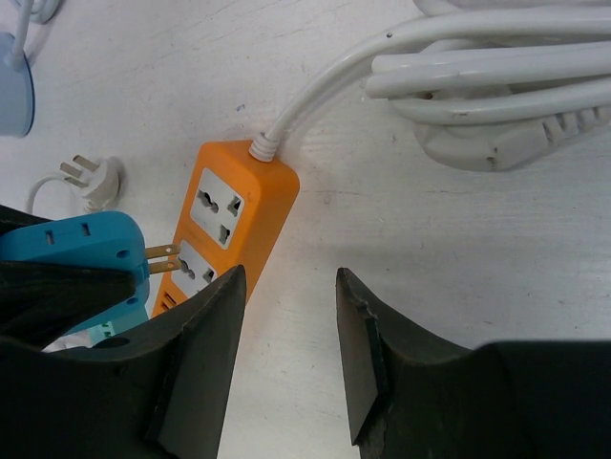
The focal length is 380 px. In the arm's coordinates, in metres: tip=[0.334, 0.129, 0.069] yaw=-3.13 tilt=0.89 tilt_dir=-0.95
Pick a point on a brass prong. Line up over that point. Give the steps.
Brass prong: at (162, 251)
Going straight down, the gripper lands at: (355, 250)
Gap right in the picture ≈ -0.098 m
Gap up in the picture ≈ -0.005 m
Picture right, in the arm's axes = (cos(yaw), sin(yaw)) = (cos(-3.13), sin(-3.13)) = (-1.000, -0.012)
Picture up, in the arm's axes = (-sin(yaw), cos(yaw)) = (0.012, -1.000)
Move = gap right × picture right + gap up × picture up = -0.098 × (-1.000, -0.012) + (-0.005) × (0.012, -1.000) = (0.098, 0.006) m
Goal = tip + move = (0.334, 0.129) + (0.098, 0.006) = (0.432, 0.135) m
Length of the move = √(0.098² + 0.006²) = 0.098 m
Lined up before the move (within 0.02 m)? 0.098 ≥ 0.02, so no
